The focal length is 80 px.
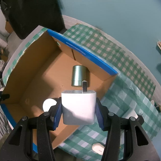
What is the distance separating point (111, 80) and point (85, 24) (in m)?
0.786

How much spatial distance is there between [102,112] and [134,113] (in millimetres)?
227

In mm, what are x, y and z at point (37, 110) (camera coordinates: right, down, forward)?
(-166, 115, 245)

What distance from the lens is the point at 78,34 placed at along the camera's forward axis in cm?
68.2

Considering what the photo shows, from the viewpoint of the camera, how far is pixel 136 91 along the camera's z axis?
243 mm

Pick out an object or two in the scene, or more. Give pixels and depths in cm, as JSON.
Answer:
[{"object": "white charger", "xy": [78, 109], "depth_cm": 9.7}]

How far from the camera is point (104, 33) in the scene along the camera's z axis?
0.628 meters

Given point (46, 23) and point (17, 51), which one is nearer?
point (17, 51)

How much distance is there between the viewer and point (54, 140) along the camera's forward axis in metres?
0.196

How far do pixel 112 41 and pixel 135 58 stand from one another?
281 mm

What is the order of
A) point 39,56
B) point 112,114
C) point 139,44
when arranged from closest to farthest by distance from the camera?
1. point 112,114
2. point 39,56
3. point 139,44

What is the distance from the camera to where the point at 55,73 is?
0.873ft

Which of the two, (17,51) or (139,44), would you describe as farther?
(139,44)

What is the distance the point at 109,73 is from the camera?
0.169 meters

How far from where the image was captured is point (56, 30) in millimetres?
858

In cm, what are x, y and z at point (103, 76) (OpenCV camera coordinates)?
(6.5, -1.3, 21.3)

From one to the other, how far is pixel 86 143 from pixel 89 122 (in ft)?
0.719

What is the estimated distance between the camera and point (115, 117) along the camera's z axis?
6.8 cm
